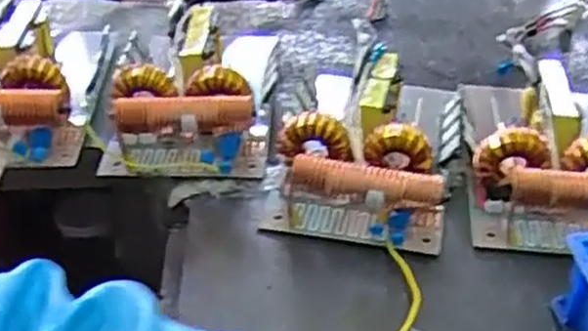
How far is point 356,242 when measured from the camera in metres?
0.493

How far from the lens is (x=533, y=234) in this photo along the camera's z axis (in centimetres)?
50.9

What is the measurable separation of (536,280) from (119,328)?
0.313 metres

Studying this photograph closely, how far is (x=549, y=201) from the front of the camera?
18.94 inches

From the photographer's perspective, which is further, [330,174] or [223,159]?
[223,159]

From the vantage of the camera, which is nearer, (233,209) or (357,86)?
(233,209)

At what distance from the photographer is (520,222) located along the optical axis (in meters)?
0.514

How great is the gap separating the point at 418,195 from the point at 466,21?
0.416 meters

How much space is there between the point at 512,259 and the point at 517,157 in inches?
3.13

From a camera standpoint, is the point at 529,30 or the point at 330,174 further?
the point at 529,30

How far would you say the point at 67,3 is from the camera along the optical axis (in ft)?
2.522

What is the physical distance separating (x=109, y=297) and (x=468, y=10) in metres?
0.682

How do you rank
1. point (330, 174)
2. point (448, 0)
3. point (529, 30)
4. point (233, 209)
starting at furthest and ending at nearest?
point (448, 0) → point (529, 30) → point (233, 209) → point (330, 174)

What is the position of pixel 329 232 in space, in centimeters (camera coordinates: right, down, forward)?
(2.5, 4.6, 49.7)

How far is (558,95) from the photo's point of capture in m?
0.640

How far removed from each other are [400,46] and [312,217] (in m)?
0.298

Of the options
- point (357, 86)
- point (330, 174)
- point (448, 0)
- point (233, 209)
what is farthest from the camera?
point (448, 0)

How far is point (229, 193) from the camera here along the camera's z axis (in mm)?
538

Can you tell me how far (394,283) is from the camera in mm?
460

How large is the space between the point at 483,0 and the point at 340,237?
1.656 ft

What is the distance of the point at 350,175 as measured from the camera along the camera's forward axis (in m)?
0.472

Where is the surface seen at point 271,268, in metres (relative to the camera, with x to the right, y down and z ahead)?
(-0.015, 0.067, 0.468)

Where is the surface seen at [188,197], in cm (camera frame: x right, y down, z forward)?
(-7.7, 2.4, 53.3)
